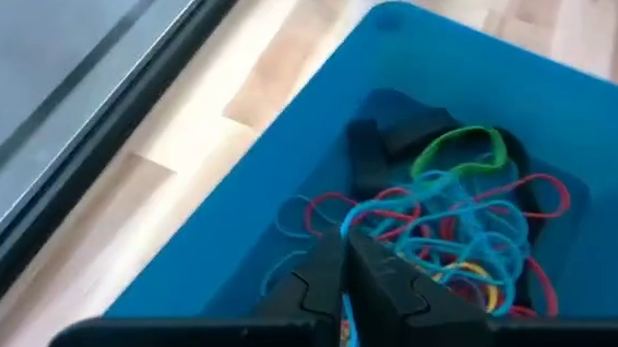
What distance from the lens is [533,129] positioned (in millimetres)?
225

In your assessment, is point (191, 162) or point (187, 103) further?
point (187, 103)

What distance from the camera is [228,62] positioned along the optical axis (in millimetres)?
297

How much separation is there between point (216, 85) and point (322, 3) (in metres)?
0.127

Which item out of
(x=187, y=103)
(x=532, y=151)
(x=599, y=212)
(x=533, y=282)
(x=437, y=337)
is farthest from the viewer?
(x=187, y=103)

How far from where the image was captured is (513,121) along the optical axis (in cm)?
22.9

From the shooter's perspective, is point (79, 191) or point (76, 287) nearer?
point (76, 287)

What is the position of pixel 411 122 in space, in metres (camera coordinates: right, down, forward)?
(0.068, -0.034, 0.237)

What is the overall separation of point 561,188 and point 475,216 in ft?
0.244

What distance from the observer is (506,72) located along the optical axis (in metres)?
0.213

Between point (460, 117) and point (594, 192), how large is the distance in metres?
0.096

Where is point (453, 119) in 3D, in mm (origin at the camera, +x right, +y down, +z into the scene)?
(98, -37, 239)

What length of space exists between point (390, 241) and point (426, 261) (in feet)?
0.074

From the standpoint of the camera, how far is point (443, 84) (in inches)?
9.62

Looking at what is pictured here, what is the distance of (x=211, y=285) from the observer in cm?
20.2

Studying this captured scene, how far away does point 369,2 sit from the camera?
0.323m

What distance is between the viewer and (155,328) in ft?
0.112

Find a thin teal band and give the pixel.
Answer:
[353, 333]
